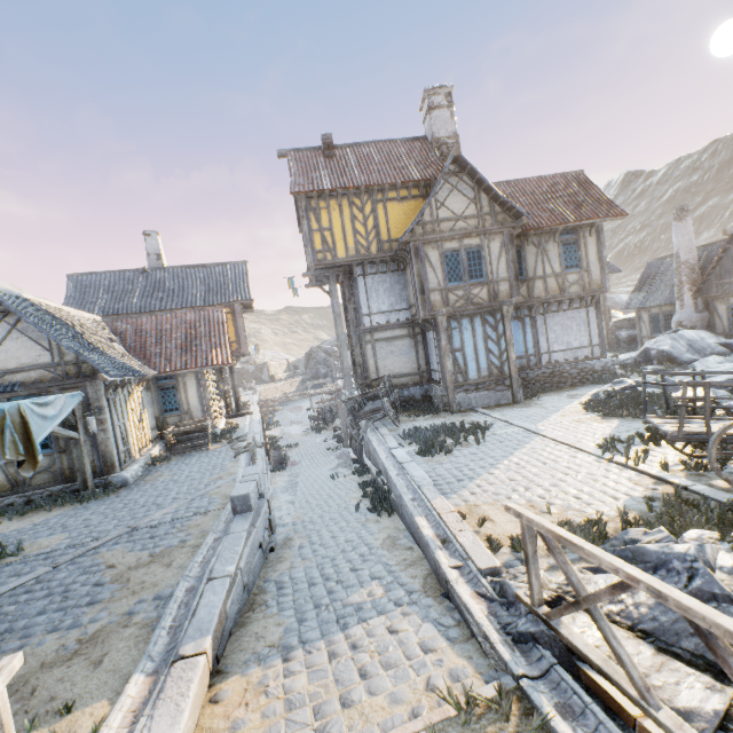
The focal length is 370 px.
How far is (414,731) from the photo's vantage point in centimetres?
291

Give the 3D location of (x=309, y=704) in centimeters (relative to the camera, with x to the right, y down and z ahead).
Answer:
(-54, 320, 347)

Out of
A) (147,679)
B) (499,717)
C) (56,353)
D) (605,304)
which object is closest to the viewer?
(499,717)

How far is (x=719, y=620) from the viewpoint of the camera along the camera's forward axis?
206cm

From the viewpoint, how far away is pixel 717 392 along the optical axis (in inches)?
430

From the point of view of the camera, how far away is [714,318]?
19188 mm

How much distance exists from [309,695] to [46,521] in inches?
375

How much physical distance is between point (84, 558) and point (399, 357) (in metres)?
12.8

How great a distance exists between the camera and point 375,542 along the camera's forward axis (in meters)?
7.32

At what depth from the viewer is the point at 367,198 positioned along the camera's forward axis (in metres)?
16.0

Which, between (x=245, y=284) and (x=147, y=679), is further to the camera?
(x=245, y=284)

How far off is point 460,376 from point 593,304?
7.35 m

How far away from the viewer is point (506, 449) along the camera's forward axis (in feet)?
31.1

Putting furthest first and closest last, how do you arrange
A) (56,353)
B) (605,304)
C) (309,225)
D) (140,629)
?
1. (605,304)
2. (309,225)
3. (56,353)
4. (140,629)

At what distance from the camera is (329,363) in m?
60.1

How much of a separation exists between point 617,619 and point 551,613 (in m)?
0.84

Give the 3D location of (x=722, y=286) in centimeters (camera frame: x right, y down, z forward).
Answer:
(1787, -400, 1842)

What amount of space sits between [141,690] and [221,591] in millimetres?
1329

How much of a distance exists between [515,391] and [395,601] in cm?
1137

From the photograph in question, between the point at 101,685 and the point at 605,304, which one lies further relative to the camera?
the point at 605,304

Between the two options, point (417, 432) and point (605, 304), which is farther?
point (605, 304)

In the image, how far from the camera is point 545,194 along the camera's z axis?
1689 cm

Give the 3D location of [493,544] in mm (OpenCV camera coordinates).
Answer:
(1802, 2536, 5219)
